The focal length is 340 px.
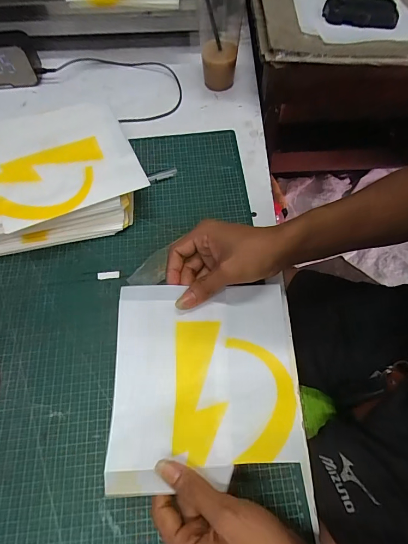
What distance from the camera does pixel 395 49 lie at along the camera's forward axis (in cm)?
49.8

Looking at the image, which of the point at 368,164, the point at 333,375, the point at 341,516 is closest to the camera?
the point at 341,516

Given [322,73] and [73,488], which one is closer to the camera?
[73,488]

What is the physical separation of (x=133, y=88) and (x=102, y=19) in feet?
0.42

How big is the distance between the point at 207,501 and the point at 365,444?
27.0 cm

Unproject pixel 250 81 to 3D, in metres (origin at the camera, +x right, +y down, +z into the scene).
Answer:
(0.083, -0.342, 0.618)

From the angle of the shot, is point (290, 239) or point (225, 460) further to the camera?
point (290, 239)

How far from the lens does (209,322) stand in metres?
0.36

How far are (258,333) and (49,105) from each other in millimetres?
581

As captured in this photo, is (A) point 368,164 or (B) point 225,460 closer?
(B) point 225,460

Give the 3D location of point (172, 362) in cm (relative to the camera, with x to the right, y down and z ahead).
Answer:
(-3.1, 9.0, 34.4)

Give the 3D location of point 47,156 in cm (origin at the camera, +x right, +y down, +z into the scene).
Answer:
(-20.6, -15.1, 45.4)

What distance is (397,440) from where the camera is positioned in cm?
41.7

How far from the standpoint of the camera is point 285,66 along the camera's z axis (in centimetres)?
49.5

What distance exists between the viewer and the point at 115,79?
2.057 feet

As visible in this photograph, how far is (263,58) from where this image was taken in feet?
1.67

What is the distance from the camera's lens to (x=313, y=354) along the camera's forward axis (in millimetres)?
479

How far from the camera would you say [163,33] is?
2.055 feet

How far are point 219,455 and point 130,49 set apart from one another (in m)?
0.70

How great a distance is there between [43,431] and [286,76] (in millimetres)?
563

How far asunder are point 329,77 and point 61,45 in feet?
1.61

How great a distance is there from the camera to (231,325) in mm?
361

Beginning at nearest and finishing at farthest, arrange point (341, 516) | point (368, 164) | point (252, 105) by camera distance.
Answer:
point (341, 516), point (252, 105), point (368, 164)
